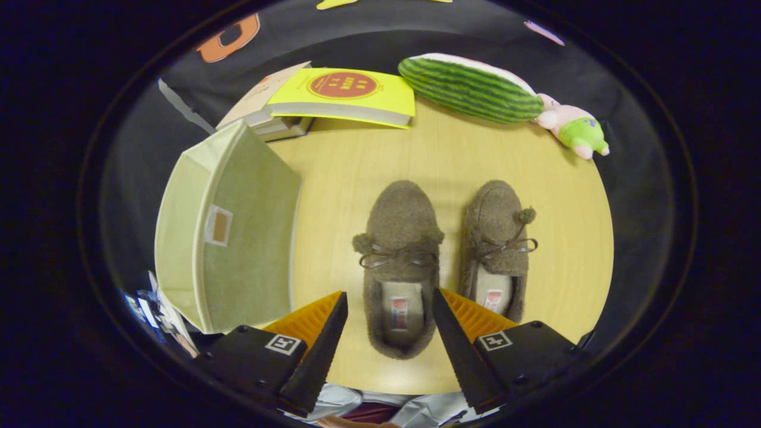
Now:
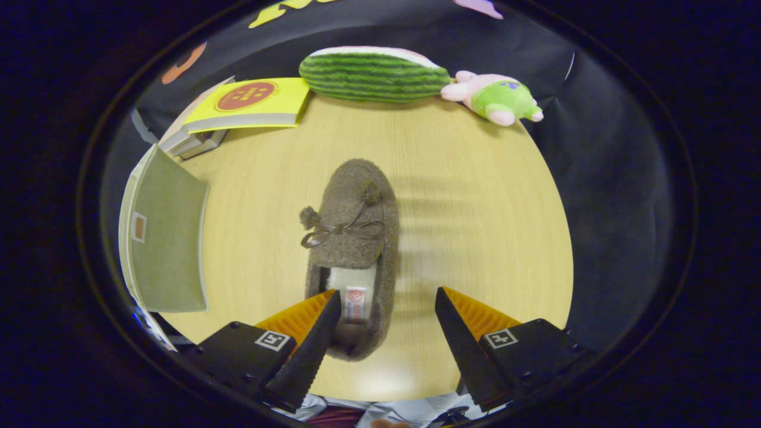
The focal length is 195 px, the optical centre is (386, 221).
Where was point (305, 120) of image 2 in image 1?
[415, 124]
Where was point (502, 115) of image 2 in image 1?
[584, 149]
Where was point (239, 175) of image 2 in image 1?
[347, 171]
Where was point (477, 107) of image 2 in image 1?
[563, 138]
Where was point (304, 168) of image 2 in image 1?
[430, 176]
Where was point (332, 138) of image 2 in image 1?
[451, 149]
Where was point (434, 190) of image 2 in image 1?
[539, 213]
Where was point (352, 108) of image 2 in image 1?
[459, 119]
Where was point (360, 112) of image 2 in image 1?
[469, 125]
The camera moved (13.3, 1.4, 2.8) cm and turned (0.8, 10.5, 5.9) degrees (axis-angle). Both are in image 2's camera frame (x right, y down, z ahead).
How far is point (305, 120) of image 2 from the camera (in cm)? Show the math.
Same point in image 1: (415, 124)
Lens distortion: too large to triangulate
Estimated depth ≈ 31.5 cm
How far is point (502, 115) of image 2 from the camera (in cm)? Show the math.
Same point in image 1: (584, 149)
Lens distortion: too large to triangulate
Estimated depth ≈ 24.7 cm
